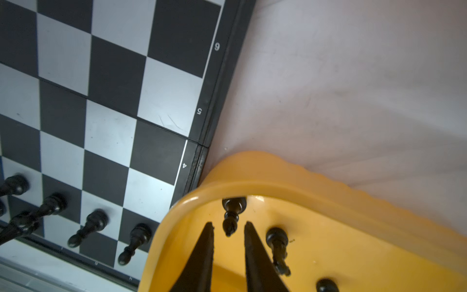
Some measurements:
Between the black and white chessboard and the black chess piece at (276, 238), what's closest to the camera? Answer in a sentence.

Of the black and white chessboard and the black chess piece at (276, 238), the one in front from the camera's view is the black and white chessboard.

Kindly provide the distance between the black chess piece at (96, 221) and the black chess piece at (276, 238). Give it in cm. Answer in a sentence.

The real-world distance between the black chess piece at (96, 221) and the black chess piece at (276, 238) is approximately 14.4 centimetres.

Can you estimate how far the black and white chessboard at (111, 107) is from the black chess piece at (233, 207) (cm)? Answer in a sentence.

Between the black chess piece at (233, 207) and the black and white chessboard at (111, 107), the distance is 10.7 centimetres.

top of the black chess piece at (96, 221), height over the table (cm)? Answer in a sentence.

The top of the black chess piece at (96, 221) is 4.4 centimetres above the table.

